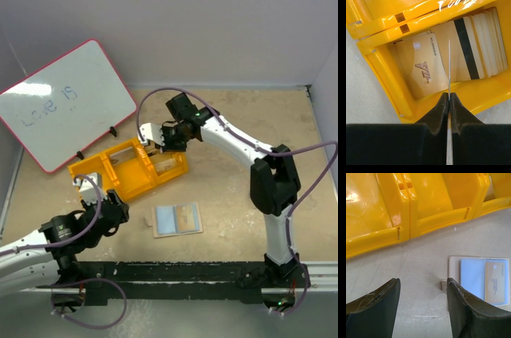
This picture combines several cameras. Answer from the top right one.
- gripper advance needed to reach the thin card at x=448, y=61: 2.8 inches
